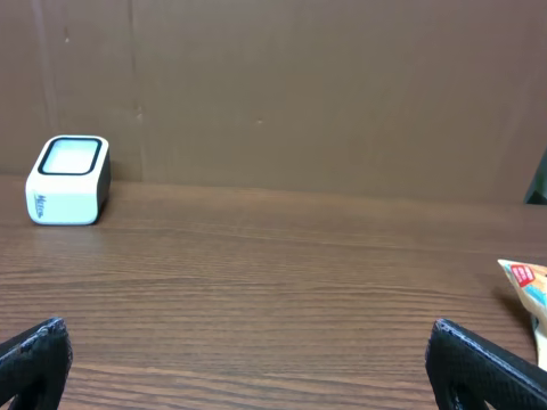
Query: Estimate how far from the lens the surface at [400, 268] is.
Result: 45.7 cm
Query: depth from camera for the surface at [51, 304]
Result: 34.2 cm
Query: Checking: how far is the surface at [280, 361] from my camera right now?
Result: 31.4 cm
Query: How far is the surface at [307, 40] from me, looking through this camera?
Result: 54.7 cm
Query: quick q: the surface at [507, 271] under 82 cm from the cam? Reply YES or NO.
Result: YES
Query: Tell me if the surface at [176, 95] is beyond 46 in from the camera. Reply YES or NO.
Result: NO
